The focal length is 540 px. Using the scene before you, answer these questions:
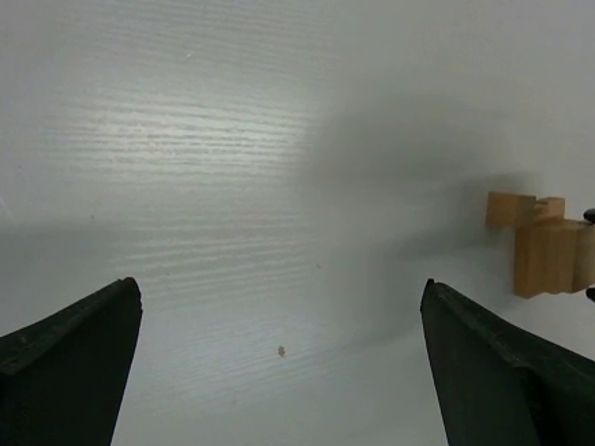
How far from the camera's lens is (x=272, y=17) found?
0.28m

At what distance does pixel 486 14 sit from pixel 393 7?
89 millimetres

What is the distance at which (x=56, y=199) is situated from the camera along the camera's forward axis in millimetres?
236

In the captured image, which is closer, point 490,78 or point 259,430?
point 259,430

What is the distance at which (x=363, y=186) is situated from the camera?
333 millimetres

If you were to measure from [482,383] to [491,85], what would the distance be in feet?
1.09

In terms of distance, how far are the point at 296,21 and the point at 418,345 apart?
0.23 metres

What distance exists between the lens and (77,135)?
237 millimetres

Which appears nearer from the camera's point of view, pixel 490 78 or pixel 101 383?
pixel 101 383

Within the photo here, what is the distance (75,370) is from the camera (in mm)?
109

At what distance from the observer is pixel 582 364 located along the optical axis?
86mm

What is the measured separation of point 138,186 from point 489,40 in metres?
0.27

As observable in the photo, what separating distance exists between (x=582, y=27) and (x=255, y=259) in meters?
0.35

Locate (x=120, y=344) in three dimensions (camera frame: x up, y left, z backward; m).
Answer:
(-0.031, 0.045, -0.136)

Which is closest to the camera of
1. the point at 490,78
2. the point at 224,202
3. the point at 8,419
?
the point at 8,419

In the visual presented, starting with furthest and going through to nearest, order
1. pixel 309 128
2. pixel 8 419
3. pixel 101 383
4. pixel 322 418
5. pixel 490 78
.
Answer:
pixel 490 78 > pixel 322 418 > pixel 309 128 > pixel 101 383 > pixel 8 419

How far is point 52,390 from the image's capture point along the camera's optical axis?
99 mm

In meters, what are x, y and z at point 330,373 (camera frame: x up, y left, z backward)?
(-0.095, -0.021, -0.338)

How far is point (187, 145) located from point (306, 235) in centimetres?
8.9

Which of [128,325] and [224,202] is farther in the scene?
[224,202]

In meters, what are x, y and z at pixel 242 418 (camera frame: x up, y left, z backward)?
(-0.112, 0.032, -0.306)

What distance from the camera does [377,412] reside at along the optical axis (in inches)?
14.43

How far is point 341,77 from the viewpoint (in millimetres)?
312
